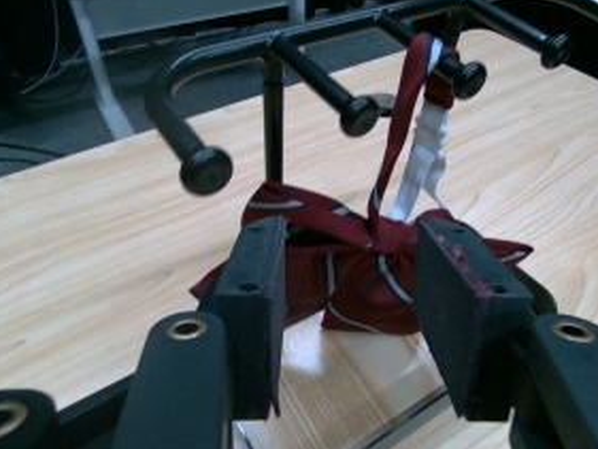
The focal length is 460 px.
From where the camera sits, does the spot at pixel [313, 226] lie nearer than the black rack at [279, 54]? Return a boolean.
false

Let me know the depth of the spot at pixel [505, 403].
7.7 centimeters

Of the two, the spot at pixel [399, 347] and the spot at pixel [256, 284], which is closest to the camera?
the spot at pixel [256, 284]

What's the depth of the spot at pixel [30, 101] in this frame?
166.0 centimeters

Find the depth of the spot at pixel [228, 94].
169.1 centimeters

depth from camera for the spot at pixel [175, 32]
193.8 centimeters

